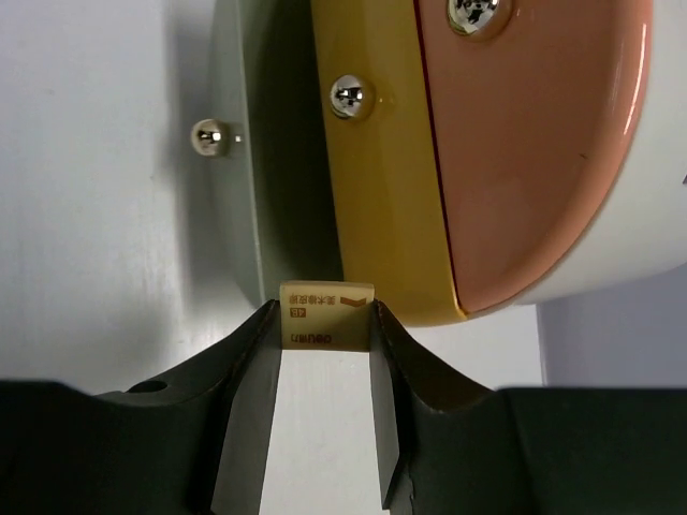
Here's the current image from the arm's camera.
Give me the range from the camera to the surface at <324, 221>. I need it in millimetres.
241mm
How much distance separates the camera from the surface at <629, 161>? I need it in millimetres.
125mm
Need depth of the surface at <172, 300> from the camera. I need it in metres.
0.280m
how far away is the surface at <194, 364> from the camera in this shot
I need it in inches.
3.5in
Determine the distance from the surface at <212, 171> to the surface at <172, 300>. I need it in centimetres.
9.1cm
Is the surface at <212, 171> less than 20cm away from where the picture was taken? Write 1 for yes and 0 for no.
0
